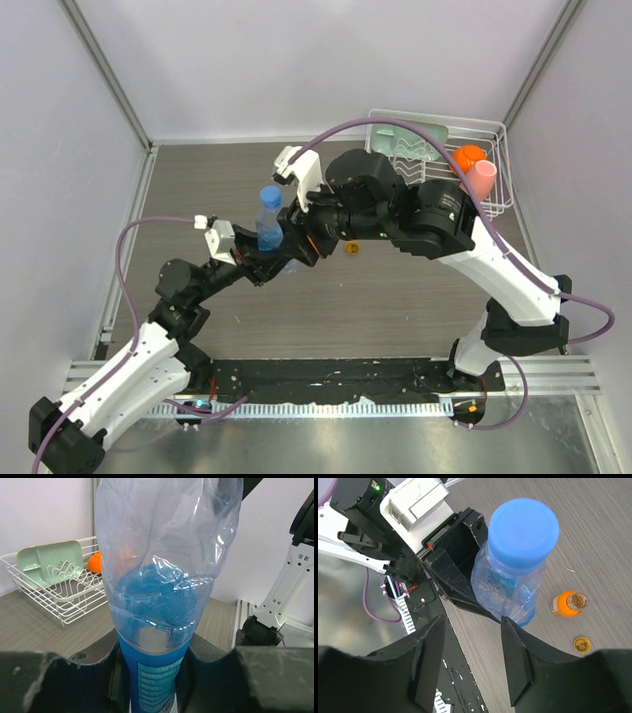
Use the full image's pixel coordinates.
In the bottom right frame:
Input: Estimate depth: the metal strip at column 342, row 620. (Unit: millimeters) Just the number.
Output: 594
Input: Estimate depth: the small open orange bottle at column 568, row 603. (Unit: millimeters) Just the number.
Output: 431
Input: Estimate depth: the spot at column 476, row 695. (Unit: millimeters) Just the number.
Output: 514
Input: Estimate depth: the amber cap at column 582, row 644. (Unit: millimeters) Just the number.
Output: 502
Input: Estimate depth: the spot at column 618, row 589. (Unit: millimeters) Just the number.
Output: 517
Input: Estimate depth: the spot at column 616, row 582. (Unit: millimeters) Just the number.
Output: 521
